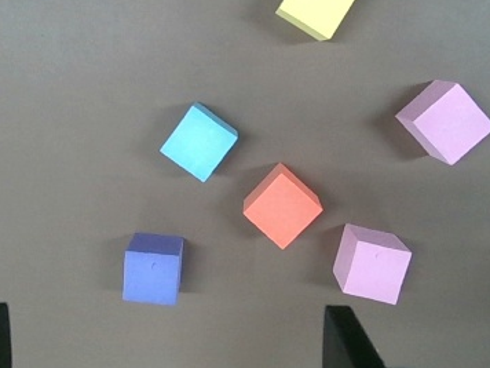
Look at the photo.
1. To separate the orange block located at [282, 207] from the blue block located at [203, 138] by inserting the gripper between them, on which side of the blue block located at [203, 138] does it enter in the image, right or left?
Right.
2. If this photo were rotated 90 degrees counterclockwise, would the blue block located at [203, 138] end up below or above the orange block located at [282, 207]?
Below.
